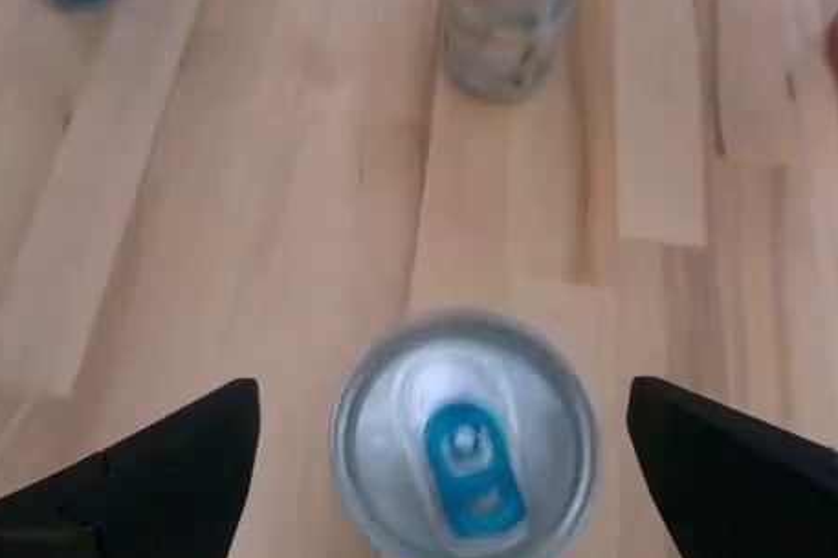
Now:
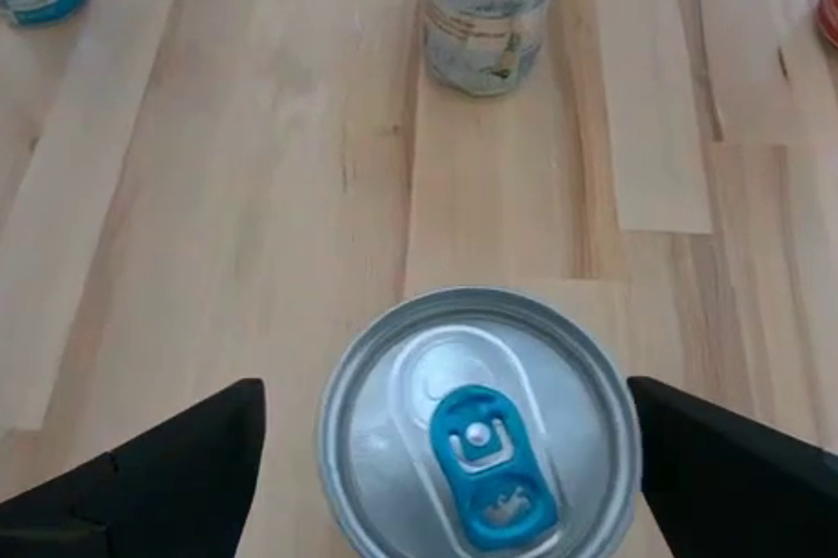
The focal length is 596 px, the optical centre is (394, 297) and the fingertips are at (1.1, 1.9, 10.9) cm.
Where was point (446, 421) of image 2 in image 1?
[438, 428]
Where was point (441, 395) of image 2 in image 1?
[435, 406]
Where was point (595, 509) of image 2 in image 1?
[559, 507]
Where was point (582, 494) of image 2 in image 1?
[547, 495]
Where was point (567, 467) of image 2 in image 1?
[537, 472]
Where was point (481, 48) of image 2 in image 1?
[498, 57]
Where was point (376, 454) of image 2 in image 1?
[378, 449]
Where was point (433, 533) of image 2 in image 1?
[423, 519]
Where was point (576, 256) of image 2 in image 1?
[575, 260]
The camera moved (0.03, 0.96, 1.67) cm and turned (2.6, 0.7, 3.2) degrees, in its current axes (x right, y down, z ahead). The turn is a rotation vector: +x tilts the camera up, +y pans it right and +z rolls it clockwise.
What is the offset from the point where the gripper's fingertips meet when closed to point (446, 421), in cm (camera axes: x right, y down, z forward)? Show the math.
Match in image 1: (438, 428)
Lens distortion: small
Without the rotation = (438, 428) rotated by (-2.6, -0.7, -3.2) degrees = (439, 454)
Parallax in y = 454 - 421 = 33 px
Pixels from centre = 454 - 297 = 157 px
Depth = (focal length * move down - pixels from centre * move ahead) / parallax = (596 * 0.96 - 157 * 1.67) / 33 = (572.16 - 262.19) / 33 = 309.97 / 33 = 9.4 cm
Right of the camera = (x - centre x) * depth / focal length = (446 - 394) * 9.4 / 596 = 0.8 cm
Down from the camera = (y - centre y) * depth / focal length = (421 - 297) * 9.4 / 596 = 2.0 cm
Offset = (right, down, depth) - fingertips = (0.8, 2.0, 9.4) - (1.1, 1.9, 10.9) = (-0.3, 0.1, -1.5) cm
Would closing now pinch that exact spot? yes
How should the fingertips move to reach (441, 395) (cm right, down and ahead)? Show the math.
Match in image 1: (435, 406)
Lens distortion: small
Without the rotation = (435, 406) rotated by (-2.6, -0.7, -3.2) degrees = (435, 432)
Parallax in y = 432 - 395 = 37 px
Pixels from centre = 432 - 297 = 135 px
Depth = (focal length * move down - pixels from centre * move ahead) / parallax = (596 * 0.96 - 135 * 1.67) / 37 = (572.16 - 225.45) / 37 = 346.71 / 37 = 9.4 cm
Right of the camera = (x - centre x) * depth / focal length = (441 - 394) * 9.4 / 596 = 0.7 cm
Down from the camera = (y - centre y) * depth / focal length = (395 - 297) * 9.4 / 596 = 1.5 cm
Offset = (right, down, depth) - fingertips = (0.7, 1.5, 9.4) - (1.1, 1.9, 10.9) = (-0.4, -0.4, -1.5) cm
Would closing now pinch that exact spot? yes
